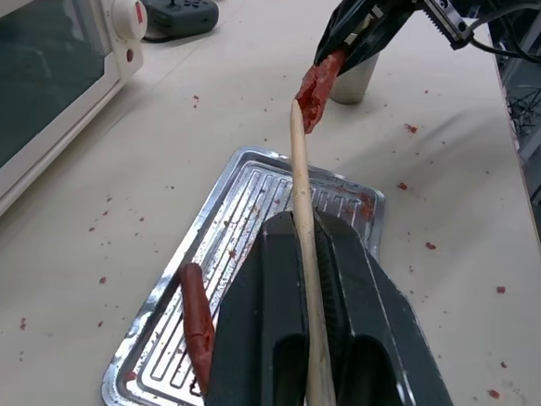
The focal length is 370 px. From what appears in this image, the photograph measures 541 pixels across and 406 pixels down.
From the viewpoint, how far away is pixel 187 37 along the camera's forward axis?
1.689ft

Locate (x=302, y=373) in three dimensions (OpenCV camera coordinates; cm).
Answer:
(0.5, 2.9, 6.2)

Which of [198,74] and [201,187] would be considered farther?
[198,74]

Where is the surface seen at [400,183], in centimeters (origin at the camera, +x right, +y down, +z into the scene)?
(12.0, -1.8, 33.7)

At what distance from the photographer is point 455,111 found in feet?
1.42

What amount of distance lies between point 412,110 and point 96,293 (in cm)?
37.7

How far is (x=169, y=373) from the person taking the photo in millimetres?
210

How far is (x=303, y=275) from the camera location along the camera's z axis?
0.07 meters

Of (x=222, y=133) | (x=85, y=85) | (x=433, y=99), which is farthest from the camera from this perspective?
(x=433, y=99)

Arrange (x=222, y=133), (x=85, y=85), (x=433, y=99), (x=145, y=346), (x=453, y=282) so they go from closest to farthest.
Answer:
(x=145, y=346)
(x=453, y=282)
(x=85, y=85)
(x=222, y=133)
(x=433, y=99)

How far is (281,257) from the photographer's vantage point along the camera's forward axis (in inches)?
2.80

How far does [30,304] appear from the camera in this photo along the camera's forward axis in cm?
23.7

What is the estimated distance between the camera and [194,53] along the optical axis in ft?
1.59

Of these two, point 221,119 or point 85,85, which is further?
point 221,119

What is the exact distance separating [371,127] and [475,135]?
119 millimetres

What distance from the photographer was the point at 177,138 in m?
0.36

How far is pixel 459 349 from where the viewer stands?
0.24 metres

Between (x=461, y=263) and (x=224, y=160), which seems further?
(x=224, y=160)

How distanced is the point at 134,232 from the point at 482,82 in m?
0.48

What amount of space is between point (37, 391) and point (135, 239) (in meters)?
0.11

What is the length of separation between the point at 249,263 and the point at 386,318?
2.8cm

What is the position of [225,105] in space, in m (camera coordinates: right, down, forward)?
(-0.051, -0.109, 0.406)

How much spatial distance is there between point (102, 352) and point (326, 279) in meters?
0.20
